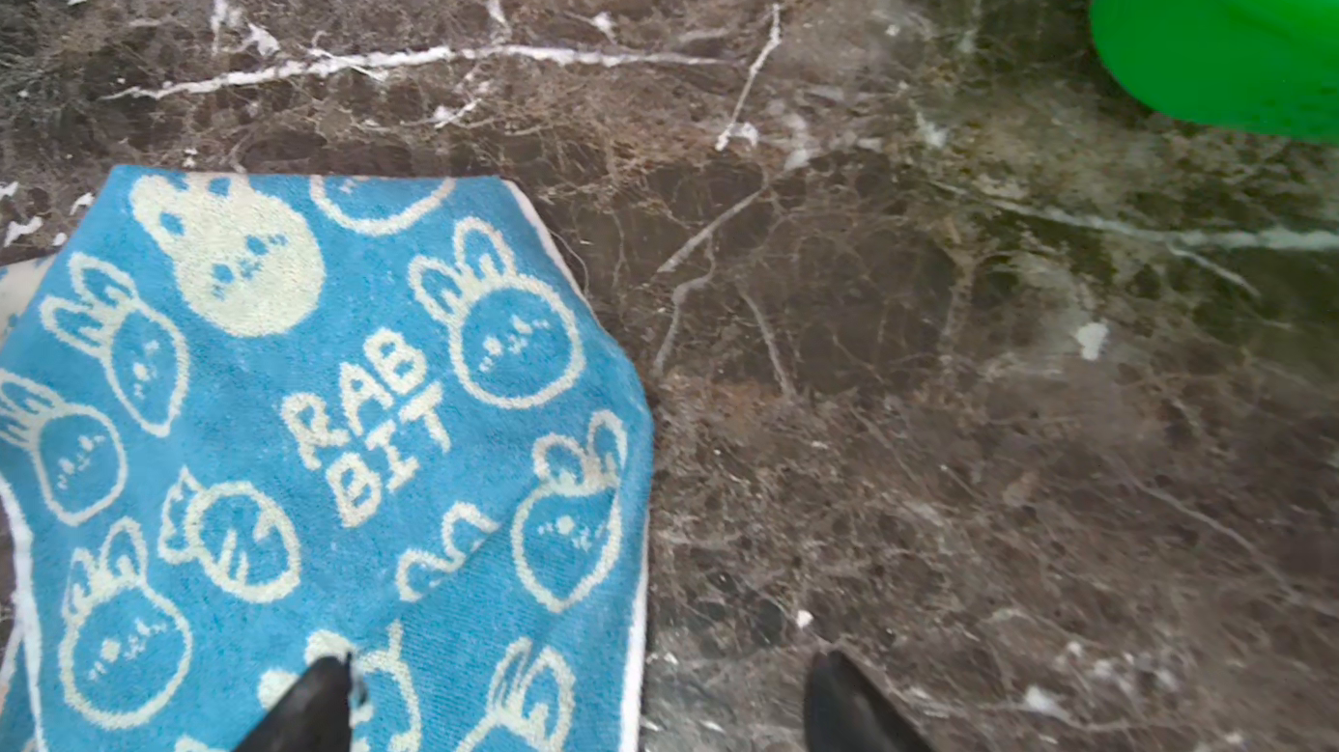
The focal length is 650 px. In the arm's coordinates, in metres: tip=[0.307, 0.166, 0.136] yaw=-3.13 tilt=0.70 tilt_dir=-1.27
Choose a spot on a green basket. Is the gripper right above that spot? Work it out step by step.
Green basket: at (1266, 23)
Where the gripper would land: (658, 558)
Offset right in the picture ≈ 0.126 m
Offset up in the picture ≈ 0.106 m
Picture right, in the arm's axes = (cos(yaw), sin(yaw)) = (cos(-3.13), sin(-3.13)) = (-1.000, -0.012)
Picture up, in the arm's axes = (-sin(yaw), cos(yaw)) = (0.012, -1.000)
Move = offset right × picture right + offset up × picture up = 0.126 × (-1.000, -0.012) + 0.106 × (0.012, -1.000) = (-0.125, -0.108) m
Target = tip + move = (0.307, 0.166) + (-0.125, -0.108) = (0.182, 0.058) m
Distance to move = √((-0.125)² + (-0.108)²) = 0.165 m
Lined up (within 0.02 m)? 0.165 ≥ 0.02, so no
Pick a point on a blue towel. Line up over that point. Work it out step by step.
Blue towel: at (299, 418)
Where the gripper would land: (658, 558)
Offset right in the picture ≈ -0.124 m
Offset up in the picture ≈ 0.044 m
Picture right, in the arm's axes = (cos(yaw), sin(yaw)) = (cos(-3.13), sin(-3.13)) = (-1.000, -0.012)
Picture up, in the arm's axes = (-sin(yaw), cos(yaw)) = (0.012, -1.000)
Move = offset right × picture right + offset up × picture up = -0.124 × (-1.000, -0.012) + 0.044 × (0.012, -1.000) = (0.125, -0.043) m
Target = tip + move = (0.307, 0.166) + (0.125, -0.043) = (0.432, 0.123) m
Distance to move = √(0.125² + (-0.043)²) = 0.132 m
Lined up to begin with (within 0.02 m)? 0.132 ≥ 0.02, so no
